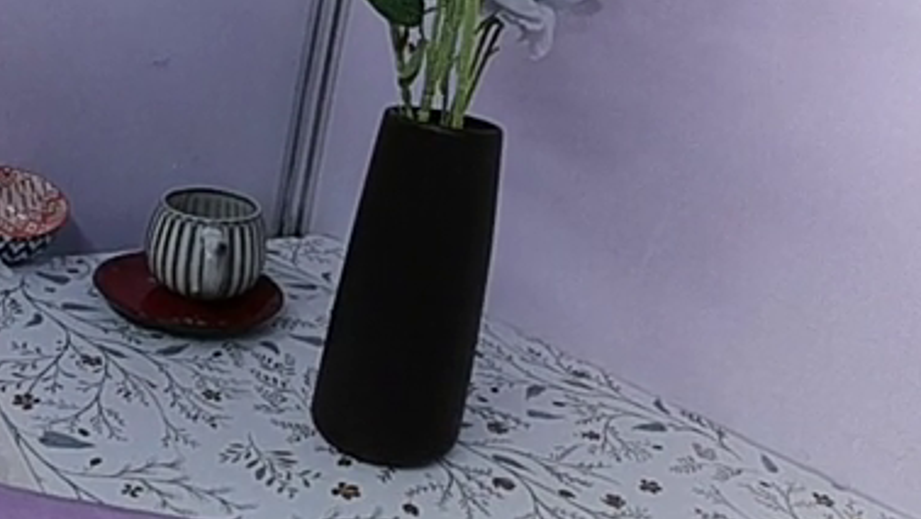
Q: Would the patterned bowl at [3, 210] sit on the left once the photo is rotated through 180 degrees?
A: no
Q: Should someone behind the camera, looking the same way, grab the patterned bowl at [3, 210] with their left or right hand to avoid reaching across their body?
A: left
